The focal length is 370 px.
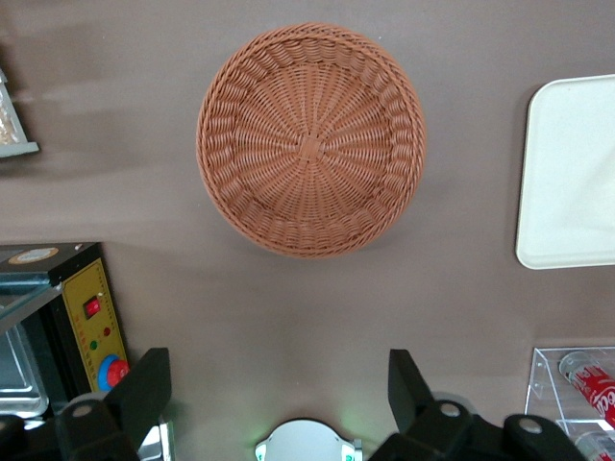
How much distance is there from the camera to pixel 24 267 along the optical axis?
1.666 ft

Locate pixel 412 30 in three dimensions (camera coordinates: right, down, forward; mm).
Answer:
(131, -262, 473)

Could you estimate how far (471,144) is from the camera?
0.51 metres

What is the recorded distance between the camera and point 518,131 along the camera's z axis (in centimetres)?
50.4

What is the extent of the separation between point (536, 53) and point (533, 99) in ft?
0.18

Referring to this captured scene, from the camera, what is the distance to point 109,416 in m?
0.10

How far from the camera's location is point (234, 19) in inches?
18.94

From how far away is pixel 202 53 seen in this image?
0.50 meters

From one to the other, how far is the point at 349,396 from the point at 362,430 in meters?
0.09

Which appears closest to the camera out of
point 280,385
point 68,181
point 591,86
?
point 591,86

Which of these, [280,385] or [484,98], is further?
[280,385]

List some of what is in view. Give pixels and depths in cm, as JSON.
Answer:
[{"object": "tabletop", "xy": [287, 317], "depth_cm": 62.2}]

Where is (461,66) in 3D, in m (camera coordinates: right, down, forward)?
(0.198, -0.220, 0.483)

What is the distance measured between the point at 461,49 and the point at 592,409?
63.7cm

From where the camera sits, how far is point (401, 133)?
0.49m

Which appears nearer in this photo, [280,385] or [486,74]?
[486,74]

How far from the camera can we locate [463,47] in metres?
0.48

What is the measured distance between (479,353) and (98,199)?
665 millimetres
